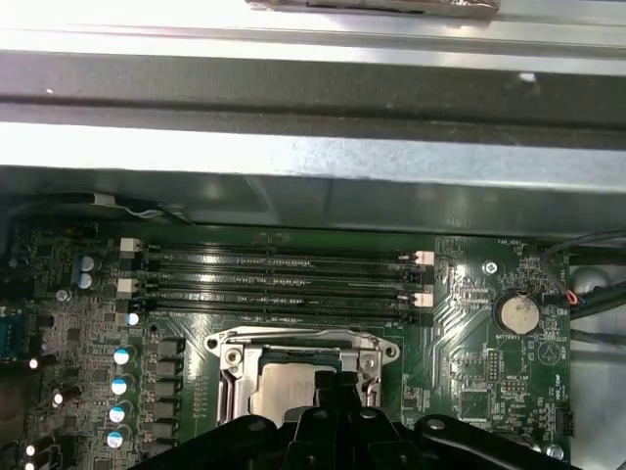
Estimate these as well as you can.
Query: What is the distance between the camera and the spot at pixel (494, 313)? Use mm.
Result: 205 mm
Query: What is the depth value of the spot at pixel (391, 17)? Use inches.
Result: 9.6 in
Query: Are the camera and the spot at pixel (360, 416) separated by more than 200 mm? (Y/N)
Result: N
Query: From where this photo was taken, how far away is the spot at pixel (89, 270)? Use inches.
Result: 7.9 in
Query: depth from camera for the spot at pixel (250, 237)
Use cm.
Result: 20.8 cm
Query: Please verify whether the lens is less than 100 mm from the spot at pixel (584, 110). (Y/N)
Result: Y
